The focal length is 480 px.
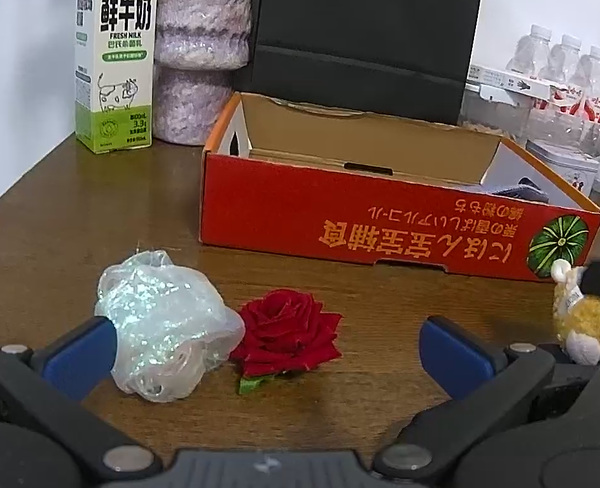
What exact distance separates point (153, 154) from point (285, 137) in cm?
15.1

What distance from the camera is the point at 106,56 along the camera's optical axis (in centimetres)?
43.4

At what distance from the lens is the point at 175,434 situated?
0.650ft

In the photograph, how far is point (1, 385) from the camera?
0.076 metres

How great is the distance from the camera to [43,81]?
590 millimetres

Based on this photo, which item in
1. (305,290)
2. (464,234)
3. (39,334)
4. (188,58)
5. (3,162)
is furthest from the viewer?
(3,162)

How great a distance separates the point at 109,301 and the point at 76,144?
0.377 m

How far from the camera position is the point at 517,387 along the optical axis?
84mm

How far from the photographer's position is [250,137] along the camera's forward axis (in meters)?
0.534

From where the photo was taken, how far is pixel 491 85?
0.539m

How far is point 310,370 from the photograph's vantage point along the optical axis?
0.251m

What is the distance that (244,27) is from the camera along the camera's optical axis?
1.629 feet

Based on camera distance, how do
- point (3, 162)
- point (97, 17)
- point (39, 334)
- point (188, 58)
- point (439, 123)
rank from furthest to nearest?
1. point (3, 162)
2. point (439, 123)
3. point (188, 58)
4. point (97, 17)
5. point (39, 334)

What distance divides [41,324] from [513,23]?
702mm

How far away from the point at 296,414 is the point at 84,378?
0.130m

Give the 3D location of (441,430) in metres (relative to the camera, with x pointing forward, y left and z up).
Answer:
(0.071, -0.023, -0.031)

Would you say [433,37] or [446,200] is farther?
[433,37]

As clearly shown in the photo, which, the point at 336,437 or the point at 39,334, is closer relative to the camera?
the point at 336,437

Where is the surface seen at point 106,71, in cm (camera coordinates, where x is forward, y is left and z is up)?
(44.3, 20.1, 17.8)

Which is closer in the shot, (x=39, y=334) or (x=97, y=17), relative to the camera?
(x=39, y=334)

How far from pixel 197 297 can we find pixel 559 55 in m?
0.685

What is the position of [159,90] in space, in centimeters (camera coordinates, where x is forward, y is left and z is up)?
(52.2, 16.5, 18.0)

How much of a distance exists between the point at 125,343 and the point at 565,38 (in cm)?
72.8
